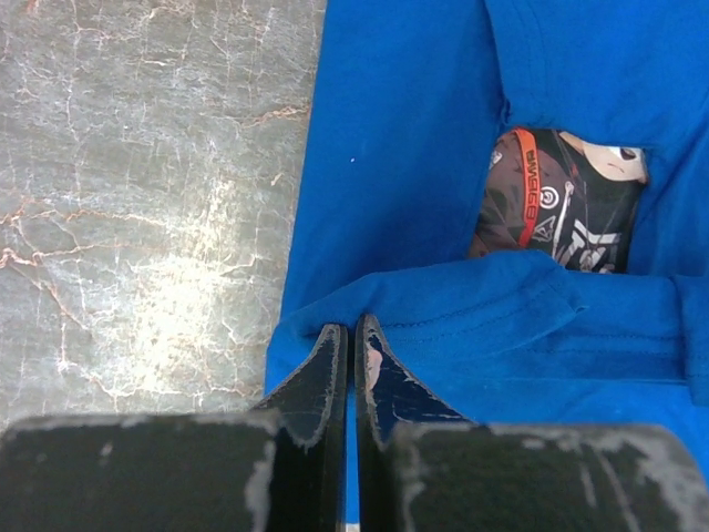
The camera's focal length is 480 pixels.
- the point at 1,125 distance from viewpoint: 20.0cm
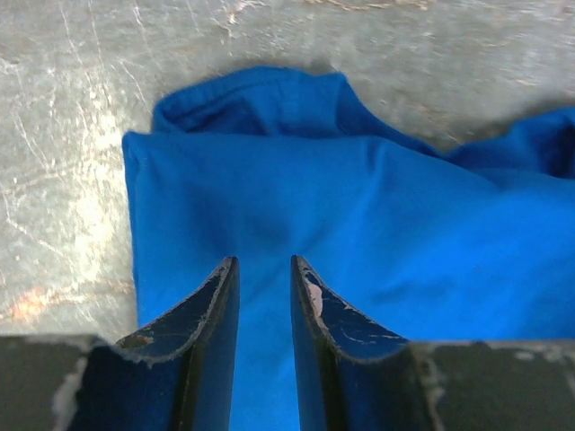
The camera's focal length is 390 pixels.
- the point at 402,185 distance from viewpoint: 16.6cm
